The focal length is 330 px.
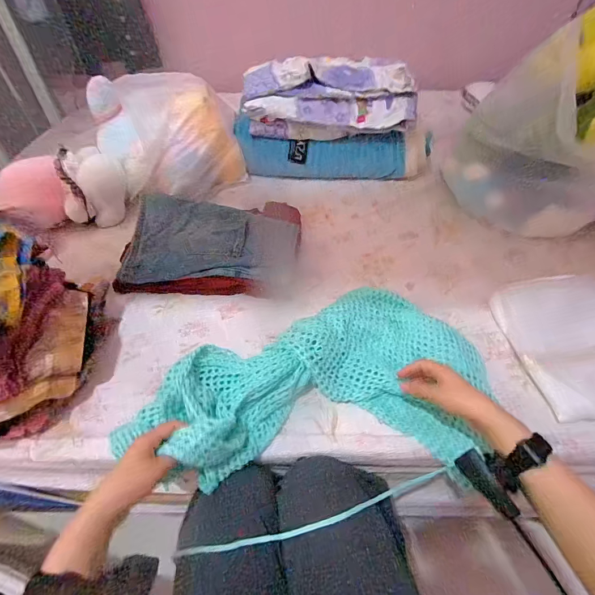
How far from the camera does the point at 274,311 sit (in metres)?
0.636

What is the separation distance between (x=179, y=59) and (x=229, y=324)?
127.4cm

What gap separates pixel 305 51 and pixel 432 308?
118.3 cm

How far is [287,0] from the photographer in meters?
1.179

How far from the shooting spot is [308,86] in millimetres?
786

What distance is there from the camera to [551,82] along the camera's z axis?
56.4 centimetres

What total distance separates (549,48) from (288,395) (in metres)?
0.729

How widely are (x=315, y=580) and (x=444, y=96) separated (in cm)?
151.6

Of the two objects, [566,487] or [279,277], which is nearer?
[566,487]

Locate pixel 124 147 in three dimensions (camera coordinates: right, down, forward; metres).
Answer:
(-0.422, -0.365, 0.799)

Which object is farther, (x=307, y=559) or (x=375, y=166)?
(x=375, y=166)

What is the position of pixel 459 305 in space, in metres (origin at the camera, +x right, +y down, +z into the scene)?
(0.315, 0.015, 0.638)

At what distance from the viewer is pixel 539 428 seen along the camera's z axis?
49.3 centimetres

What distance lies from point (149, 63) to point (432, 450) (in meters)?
1.621

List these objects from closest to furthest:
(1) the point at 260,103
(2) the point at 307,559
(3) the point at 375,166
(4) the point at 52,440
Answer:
(2) the point at 307,559 → (4) the point at 52,440 → (1) the point at 260,103 → (3) the point at 375,166

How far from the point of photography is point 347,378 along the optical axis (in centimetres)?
52.8

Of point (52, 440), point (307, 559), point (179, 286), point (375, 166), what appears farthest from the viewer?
point (375, 166)

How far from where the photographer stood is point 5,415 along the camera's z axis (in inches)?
16.61

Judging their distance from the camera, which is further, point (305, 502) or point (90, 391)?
point (90, 391)

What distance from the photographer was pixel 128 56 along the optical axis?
50.38 inches

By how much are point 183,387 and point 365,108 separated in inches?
30.11

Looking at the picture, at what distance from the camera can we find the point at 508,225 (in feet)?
2.542

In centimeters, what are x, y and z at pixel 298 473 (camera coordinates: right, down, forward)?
(0.1, 24.7, 46.1)
